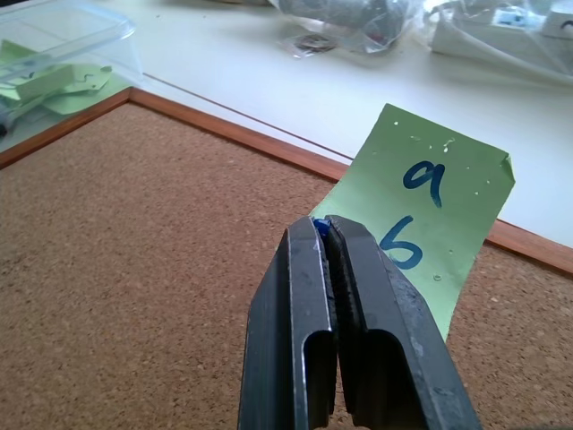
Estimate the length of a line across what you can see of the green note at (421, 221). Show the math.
Real span: about 5.5 cm
Endpoints: (337, 184), (479, 247)
Apparent span = sqrt((479 - 337)^2 + (247 - 184)^2) = 155 px
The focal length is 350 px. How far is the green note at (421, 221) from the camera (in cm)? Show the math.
Depth = focal length * real span / apparent span = 350 * 5.5 / 155 = 12.4 cm
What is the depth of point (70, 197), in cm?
23.0
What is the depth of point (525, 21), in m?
0.33
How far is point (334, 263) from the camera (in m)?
0.08
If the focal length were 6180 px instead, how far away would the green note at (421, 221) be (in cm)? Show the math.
Depth = focal length * real span / apparent span = 6180 * 5.5 / 155 = 219.3 cm
